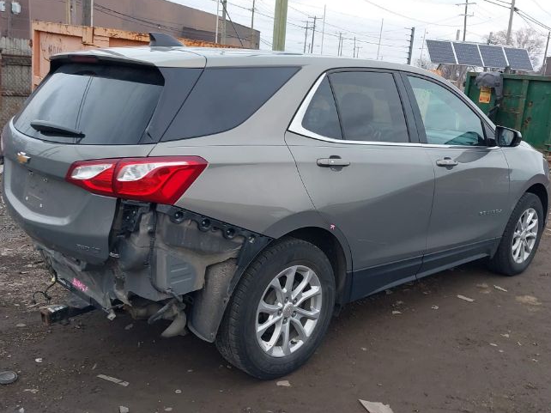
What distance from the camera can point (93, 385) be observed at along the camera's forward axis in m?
3.38

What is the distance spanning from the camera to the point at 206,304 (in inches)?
122

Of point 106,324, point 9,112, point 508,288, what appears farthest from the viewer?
point 9,112

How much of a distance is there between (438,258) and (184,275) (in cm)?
225

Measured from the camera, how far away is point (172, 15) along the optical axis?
205ft

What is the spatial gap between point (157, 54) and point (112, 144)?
2.11 ft

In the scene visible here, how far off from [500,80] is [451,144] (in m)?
9.43

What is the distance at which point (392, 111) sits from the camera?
4057 millimetres

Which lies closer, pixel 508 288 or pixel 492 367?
pixel 492 367

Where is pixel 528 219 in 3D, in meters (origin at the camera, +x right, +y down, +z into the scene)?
(2.32, 0.12, 5.45)

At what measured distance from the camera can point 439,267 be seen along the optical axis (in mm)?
4574

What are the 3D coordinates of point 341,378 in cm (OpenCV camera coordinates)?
(40, 103, 358)

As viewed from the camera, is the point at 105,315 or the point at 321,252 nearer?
the point at 321,252

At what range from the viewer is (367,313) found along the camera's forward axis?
456 cm

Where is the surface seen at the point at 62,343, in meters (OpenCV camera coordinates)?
(-1.38, 0.89, 3.87)

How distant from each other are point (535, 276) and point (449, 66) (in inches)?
1199

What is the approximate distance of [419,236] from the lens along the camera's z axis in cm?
418

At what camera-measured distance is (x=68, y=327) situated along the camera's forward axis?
4095mm

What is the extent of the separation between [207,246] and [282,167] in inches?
24.3

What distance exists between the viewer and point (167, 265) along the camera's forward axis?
294cm

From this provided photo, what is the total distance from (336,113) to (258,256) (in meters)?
1.08

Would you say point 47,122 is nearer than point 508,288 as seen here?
Yes

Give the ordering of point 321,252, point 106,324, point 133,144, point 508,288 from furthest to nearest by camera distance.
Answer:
point 508,288, point 106,324, point 321,252, point 133,144
